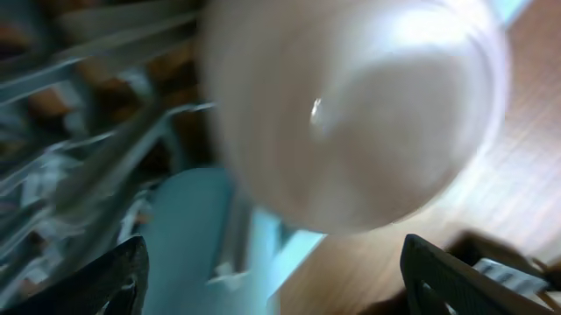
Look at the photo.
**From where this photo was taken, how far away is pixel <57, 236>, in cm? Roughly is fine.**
The camera is 19 cm from pixel <57, 236>.

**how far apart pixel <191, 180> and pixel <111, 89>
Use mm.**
It comes to 62 mm.

